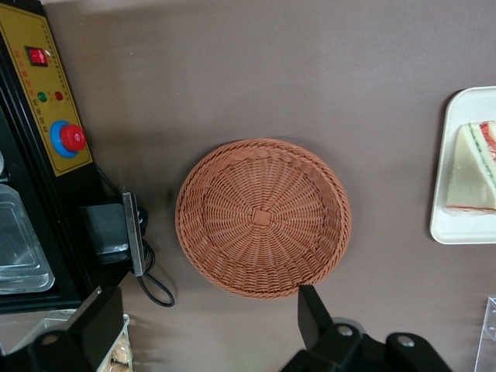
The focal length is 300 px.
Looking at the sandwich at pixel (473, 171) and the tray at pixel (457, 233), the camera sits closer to the sandwich.
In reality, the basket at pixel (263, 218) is 29.0 centimeters wide.
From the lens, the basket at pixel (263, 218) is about 54.4 centimeters away.
